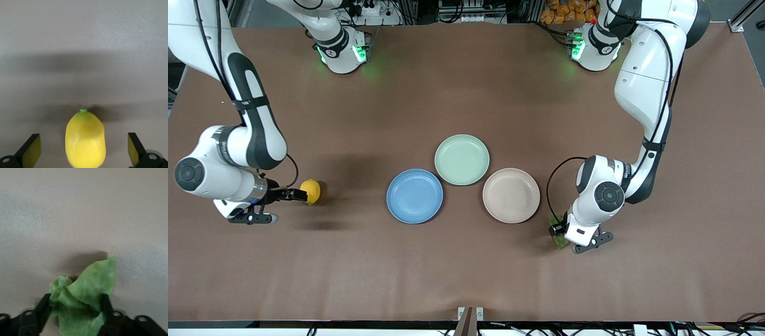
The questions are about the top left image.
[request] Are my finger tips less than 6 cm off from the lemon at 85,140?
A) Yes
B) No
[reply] A
